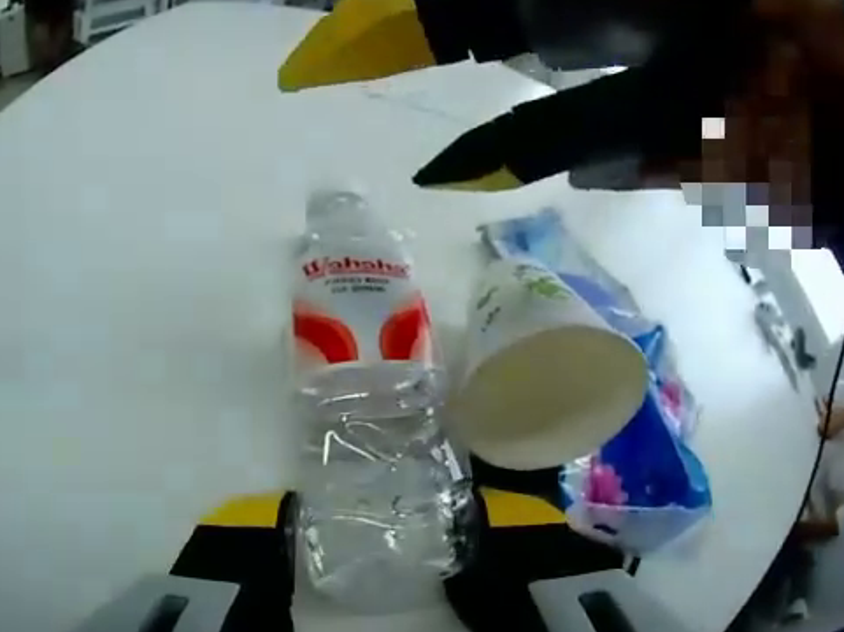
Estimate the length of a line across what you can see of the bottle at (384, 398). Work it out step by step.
Physical span: about 4.4 cm
Edges: (297, 402), (442, 397)
Apparent span = sqrt((442 - 297)^2 + (402 - 397)^2) = 145 px
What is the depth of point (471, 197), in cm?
27.9
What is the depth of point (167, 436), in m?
0.128
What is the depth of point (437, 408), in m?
0.112
